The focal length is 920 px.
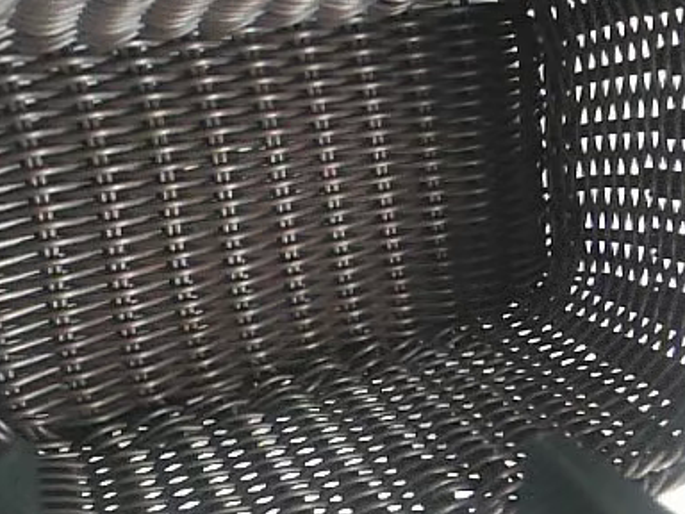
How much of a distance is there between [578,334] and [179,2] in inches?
7.80

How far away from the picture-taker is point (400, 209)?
341 mm

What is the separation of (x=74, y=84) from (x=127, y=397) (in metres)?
0.102

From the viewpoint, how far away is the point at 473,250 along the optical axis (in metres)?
0.361

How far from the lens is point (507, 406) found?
0.320m

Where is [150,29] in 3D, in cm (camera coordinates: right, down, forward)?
(-5.7, -6.8, 27.4)

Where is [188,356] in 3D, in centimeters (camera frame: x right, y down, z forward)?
(-5.2, 3.4, 30.8)

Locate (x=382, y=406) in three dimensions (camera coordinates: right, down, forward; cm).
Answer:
(1.4, 5.1, 31.7)

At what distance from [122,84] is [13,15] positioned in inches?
2.20

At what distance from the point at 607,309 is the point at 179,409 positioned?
0.545 feet

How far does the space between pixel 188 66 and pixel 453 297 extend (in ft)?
0.450

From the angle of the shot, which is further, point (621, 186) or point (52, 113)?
point (621, 186)

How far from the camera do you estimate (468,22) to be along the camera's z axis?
0.343m

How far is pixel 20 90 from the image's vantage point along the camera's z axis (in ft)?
0.879

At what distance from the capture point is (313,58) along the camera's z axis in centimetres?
31.5

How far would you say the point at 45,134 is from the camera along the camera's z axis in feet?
0.895

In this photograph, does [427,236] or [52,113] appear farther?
[427,236]

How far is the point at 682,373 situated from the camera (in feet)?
1.075

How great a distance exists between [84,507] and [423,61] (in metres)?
0.192

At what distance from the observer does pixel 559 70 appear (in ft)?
1.158
